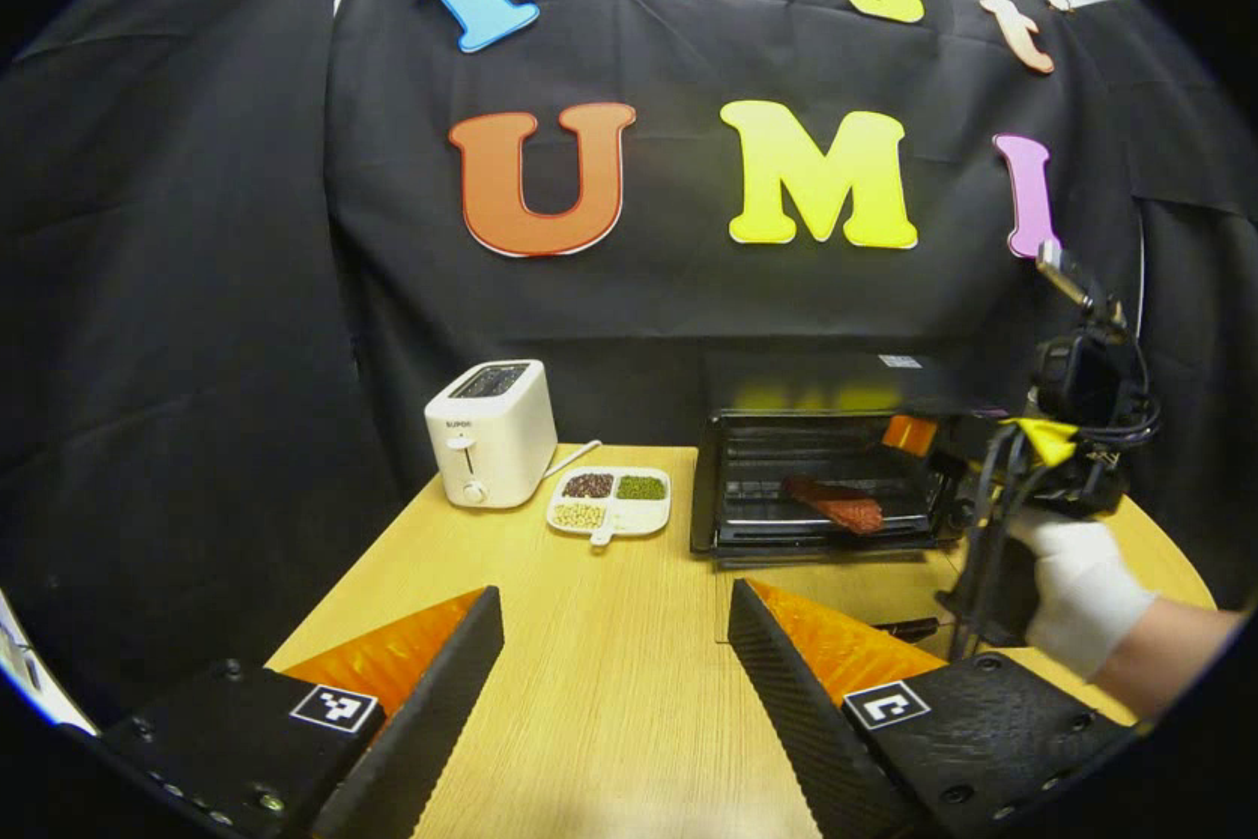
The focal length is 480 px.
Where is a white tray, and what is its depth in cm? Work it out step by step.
Pixel: (629, 514)
Endpoints: (547, 505), (669, 505)
Size in pixels = 669 - 547 = 122 px
Physical size ≈ 14.7 cm
Depth = focal length × physical size / size in pixels = 480 × 14.7 / 122 = 57.8 cm
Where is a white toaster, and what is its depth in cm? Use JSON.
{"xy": [487, 414], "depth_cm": 50.9}
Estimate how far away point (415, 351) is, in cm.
75.1
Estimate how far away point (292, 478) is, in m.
0.580
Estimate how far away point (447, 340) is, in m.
0.727
